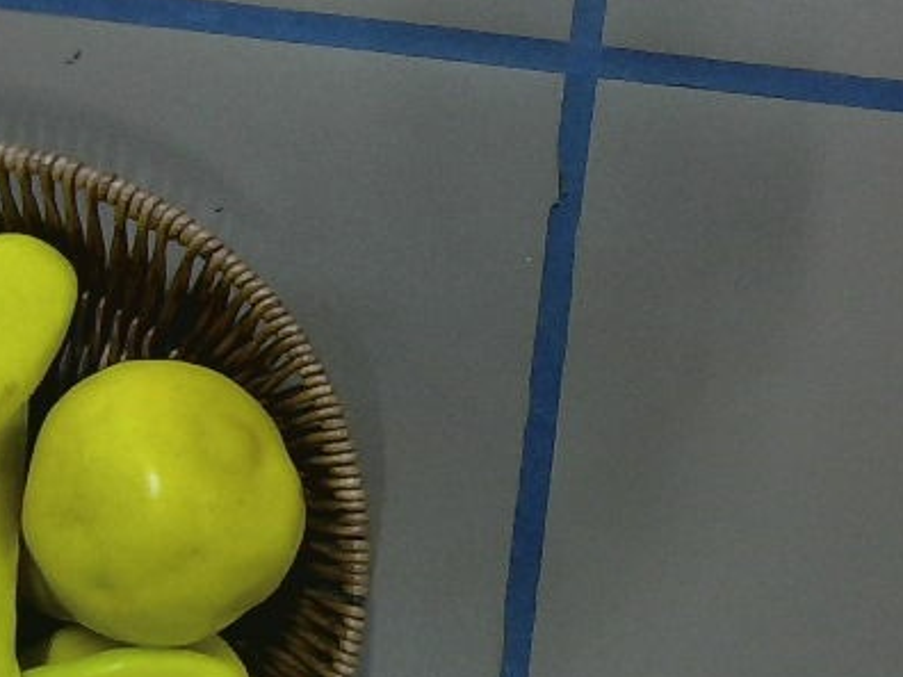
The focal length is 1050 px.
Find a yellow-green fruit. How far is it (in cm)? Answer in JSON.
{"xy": [163, 502], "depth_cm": 25.5}
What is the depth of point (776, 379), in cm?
34.0
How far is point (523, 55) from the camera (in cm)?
33.4
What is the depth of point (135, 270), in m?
0.308
